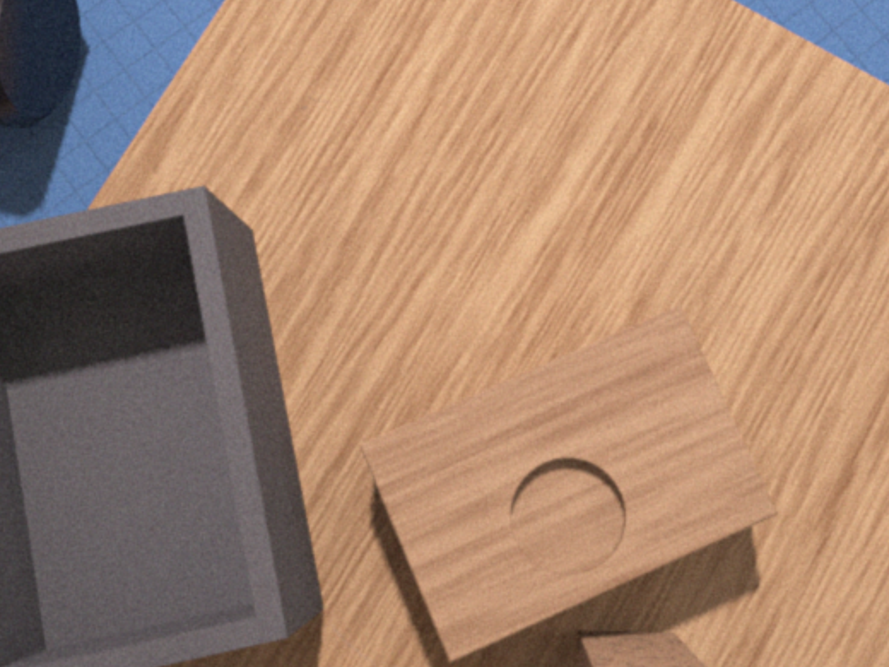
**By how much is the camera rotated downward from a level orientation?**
81 deg

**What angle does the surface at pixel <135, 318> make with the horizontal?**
0 deg

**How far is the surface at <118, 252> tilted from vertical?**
0 deg

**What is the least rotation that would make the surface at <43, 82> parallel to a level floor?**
90 deg

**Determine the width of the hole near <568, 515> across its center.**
3.2 centimeters

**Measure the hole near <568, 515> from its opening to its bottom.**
0.5 centimeters

